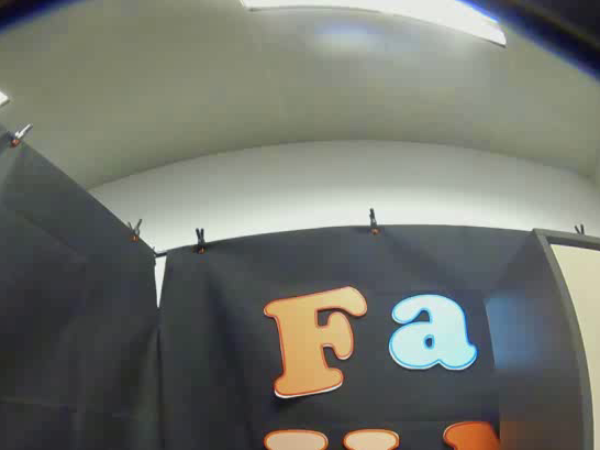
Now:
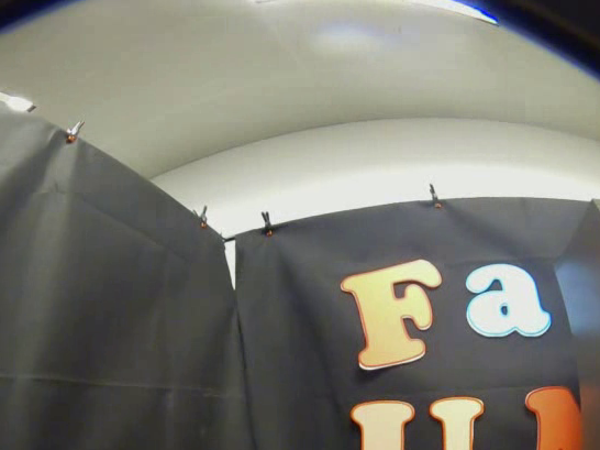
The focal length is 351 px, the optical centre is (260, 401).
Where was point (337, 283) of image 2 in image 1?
[261, 307]
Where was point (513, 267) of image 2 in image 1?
[443, 299]
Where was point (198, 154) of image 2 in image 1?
[142, 166]
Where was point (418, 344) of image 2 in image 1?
[336, 374]
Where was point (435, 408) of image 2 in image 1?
[349, 439]
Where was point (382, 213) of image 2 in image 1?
[317, 238]
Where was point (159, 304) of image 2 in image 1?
[75, 320]
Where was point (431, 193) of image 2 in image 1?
[370, 218]
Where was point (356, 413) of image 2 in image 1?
[269, 440]
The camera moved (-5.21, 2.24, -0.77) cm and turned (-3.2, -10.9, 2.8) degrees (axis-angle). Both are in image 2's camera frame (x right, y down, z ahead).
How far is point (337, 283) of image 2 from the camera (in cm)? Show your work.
Same point in image 1: (261, 307)
Lens distortion: too large to triangulate
Depth ~ 92.2 cm
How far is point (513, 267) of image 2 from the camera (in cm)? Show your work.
Same point in image 1: (443, 299)
Lens distortion: too large to triangulate
Depth ~ 68.6 cm
